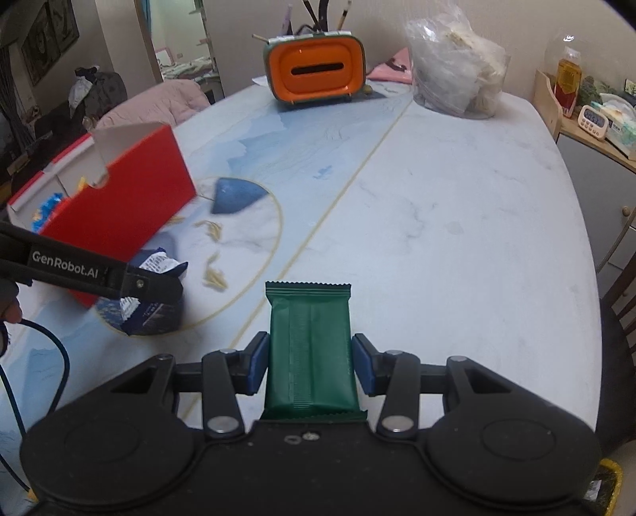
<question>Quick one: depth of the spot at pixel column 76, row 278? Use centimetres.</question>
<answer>9.9 cm.</answer>
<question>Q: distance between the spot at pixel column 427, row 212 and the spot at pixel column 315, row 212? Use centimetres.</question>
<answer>11.8 cm.</answer>
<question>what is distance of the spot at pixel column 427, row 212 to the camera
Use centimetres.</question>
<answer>28.7 cm.</answer>
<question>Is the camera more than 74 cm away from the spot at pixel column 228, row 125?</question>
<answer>No.</answer>
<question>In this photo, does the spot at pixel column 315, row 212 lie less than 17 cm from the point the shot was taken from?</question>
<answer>No.</answer>
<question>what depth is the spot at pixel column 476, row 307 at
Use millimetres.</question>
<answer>212 mm.</answer>
